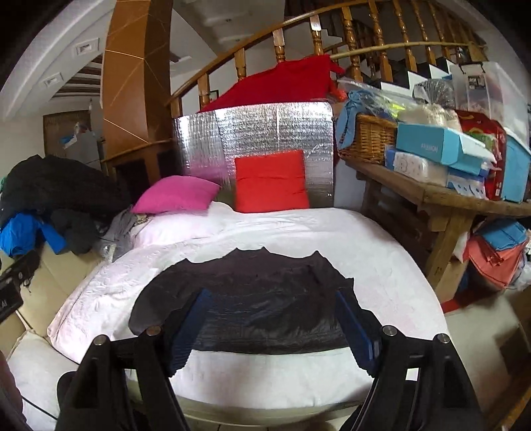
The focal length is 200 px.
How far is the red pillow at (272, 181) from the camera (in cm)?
114.2
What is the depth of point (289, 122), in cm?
106.6
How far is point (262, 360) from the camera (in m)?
0.344
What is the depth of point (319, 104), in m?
0.988
